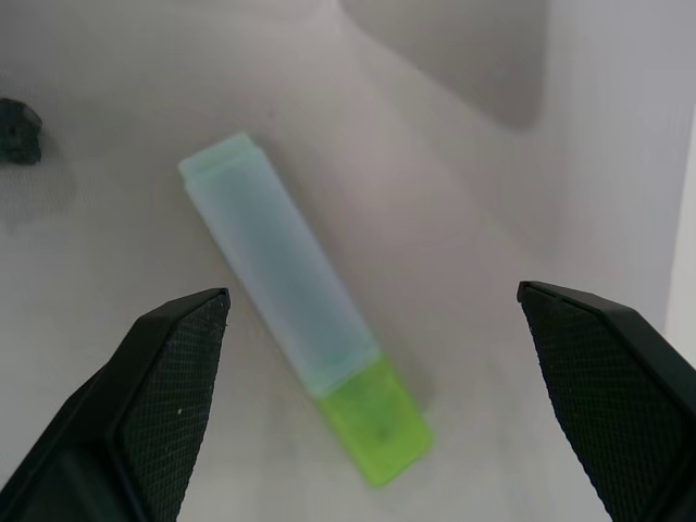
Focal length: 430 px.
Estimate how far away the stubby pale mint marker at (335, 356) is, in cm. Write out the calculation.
Real span ≈ 12.5 cm
Endpoints: (211, 148), (403, 469)
Span in pixels = √((403 - 211)² + (469 - 148)²) = 374 px
Depth = focal length × real span / span in pixels = 430 × 12.5 / 374 = 14.4 cm
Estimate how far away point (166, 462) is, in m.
0.066
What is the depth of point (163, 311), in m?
0.078
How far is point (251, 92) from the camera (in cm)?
15.0
